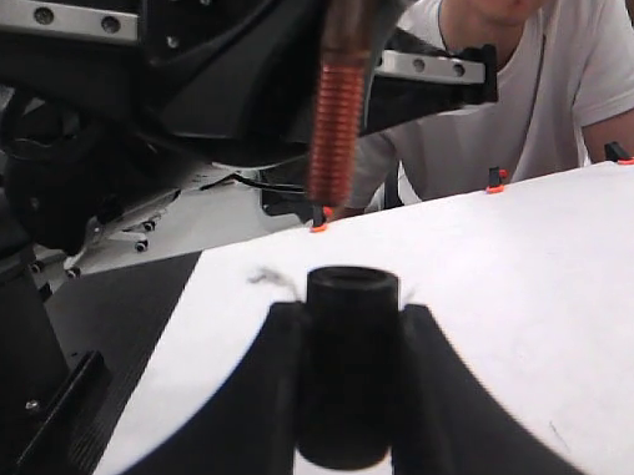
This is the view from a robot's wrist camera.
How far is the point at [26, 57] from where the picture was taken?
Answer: Roughly 155 millimetres from the viewpoint.
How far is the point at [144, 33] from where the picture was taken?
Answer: Roughly 146 millimetres from the viewpoint.
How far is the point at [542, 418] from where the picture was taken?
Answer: Roughly 314 millimetres from the viewpoint.
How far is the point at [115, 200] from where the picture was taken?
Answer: Roughly 245 millimetres from the viewpoint.
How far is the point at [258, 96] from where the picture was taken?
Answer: Roughly 146 millimetres from the viewpoint.
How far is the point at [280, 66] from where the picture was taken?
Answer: Roughly 137 millimetres from the viewpoint.
